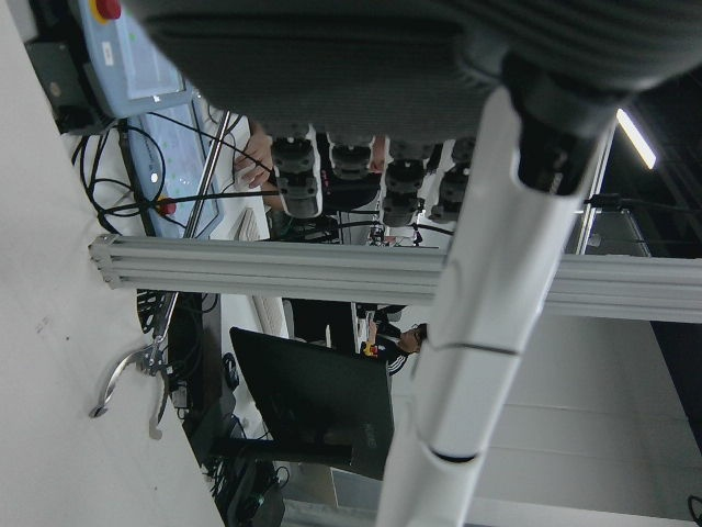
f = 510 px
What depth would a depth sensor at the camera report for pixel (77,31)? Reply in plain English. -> I'd say 585 millimetres.
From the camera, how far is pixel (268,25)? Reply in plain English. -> Depth: 75 millimetres.
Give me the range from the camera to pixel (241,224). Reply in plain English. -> 1264 millimetres or so.
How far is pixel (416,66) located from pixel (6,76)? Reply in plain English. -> Approximately 551 millimetres.
